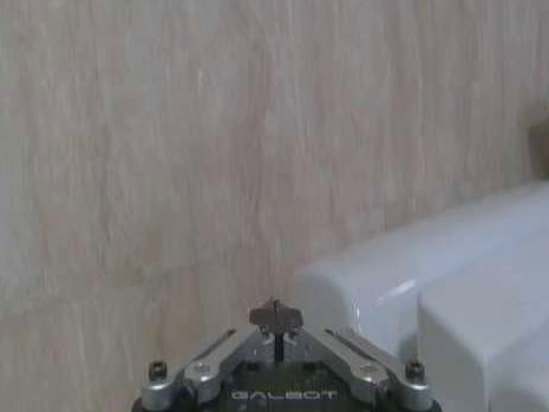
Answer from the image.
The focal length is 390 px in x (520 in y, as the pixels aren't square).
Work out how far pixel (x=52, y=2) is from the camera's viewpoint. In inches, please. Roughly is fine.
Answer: 15
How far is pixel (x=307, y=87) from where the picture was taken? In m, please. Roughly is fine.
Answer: 0.51
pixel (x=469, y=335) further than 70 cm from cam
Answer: no
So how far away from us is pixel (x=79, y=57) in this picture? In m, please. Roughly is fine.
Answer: 0.39
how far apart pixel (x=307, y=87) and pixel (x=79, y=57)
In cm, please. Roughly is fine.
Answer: 27
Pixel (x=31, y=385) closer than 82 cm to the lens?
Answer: yes
